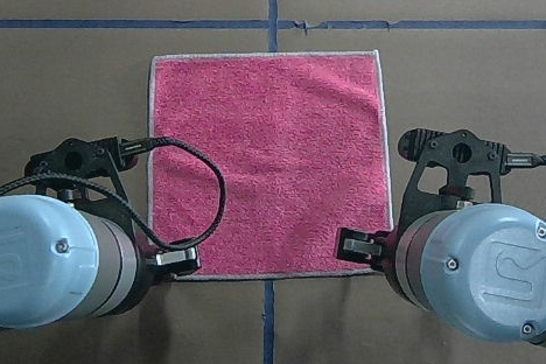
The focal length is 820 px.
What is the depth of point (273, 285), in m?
0.795
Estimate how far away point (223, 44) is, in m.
0.890
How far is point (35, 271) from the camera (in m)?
0.458
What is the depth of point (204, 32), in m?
0.892
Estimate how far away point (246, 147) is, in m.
0.843
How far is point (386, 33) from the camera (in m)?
0.893
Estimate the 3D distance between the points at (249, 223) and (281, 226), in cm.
3.3
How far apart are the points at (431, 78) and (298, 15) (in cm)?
16.1
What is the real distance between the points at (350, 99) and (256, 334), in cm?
25.9
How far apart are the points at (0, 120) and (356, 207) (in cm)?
38.2
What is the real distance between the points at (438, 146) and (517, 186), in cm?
25.0
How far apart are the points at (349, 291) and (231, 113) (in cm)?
21.9
